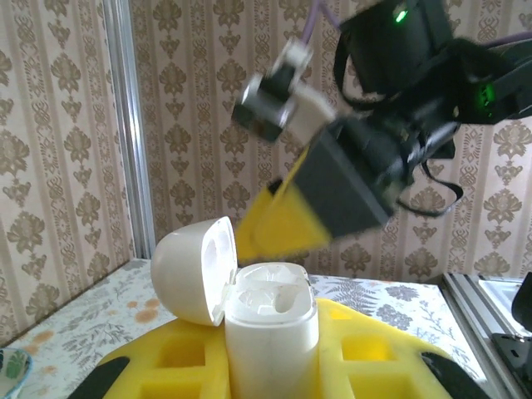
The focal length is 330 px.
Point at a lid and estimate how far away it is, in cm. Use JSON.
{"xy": [194, 263], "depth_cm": 6.8}
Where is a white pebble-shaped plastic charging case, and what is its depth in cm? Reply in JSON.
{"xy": [267, 302], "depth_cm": 7.1}
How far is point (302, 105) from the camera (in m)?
0.226
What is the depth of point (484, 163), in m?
0.636
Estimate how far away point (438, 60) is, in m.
0.236
